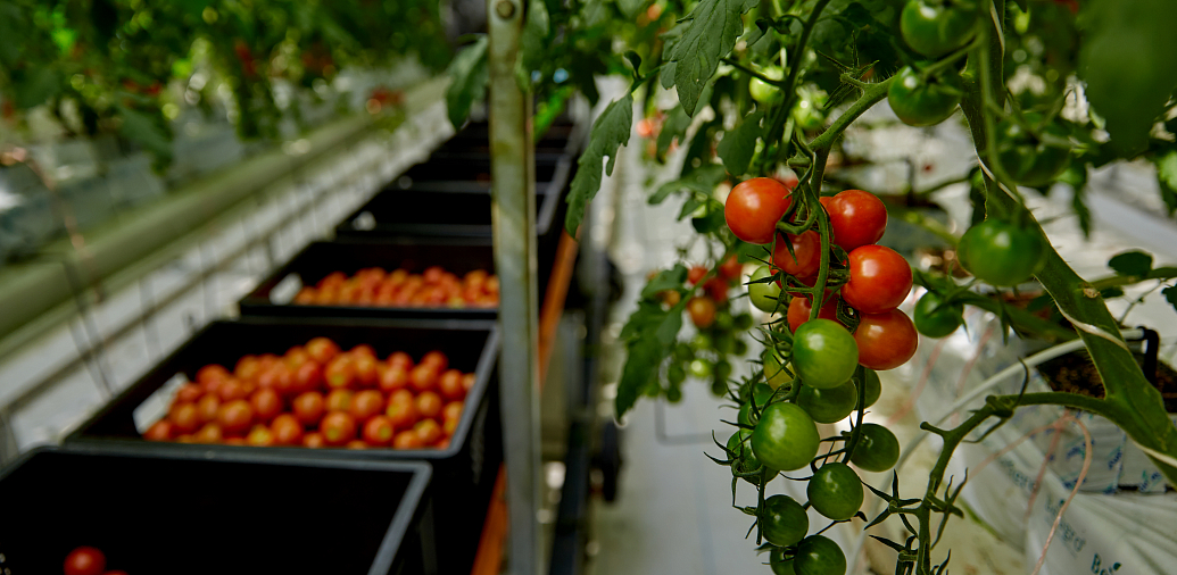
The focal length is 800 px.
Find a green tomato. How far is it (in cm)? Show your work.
Location: (1002, 252)
Opposite edges: (956, 248), (1045, 257)
Size in pixels = √((1045 - 956)² + (257 - 248)²) = 89 px
Real size ≈ 3.7 cm
Depth = focal length × real size / size in pixels = 800 × 3.7 / 89 = 33.3 cm
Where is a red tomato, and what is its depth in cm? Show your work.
Location: (755, 208)
Opposite edges: (736, 236), (776, 180)
Size in pixels = √((776 - 736)² + (236 - 180)²) = 69 px
Real size ≈ 3.6 cm
Depth = focal length × real size / size in pixels = 800 × 3.6 / 69 = 41.7 cm
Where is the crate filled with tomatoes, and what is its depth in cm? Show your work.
Location: (381, 282)
Opposite edges: (238, 303), (497, 277)
Size in pixels = √((497 - 238)² + (303 - 277)²) = 260 px
Real size ≈ 52.8 cm
Depth = focal length × real size / size in pixels = 800 × 52.8 / 260 = 162.5 cm
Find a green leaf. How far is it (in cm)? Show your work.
Location: (596, 156)
Opposite edges: (566, 228), (628, 94)
Size in pixels = √((628 - 566)² + (228 - 94)²) = 148 px
Real size ≈ 9.4 cm
Depth = focal length × real size / size in pixels = 800 × 9.4 / 148 = 50.8 cm
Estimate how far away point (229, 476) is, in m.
0.927
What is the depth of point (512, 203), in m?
0.733
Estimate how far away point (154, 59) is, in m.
1.475
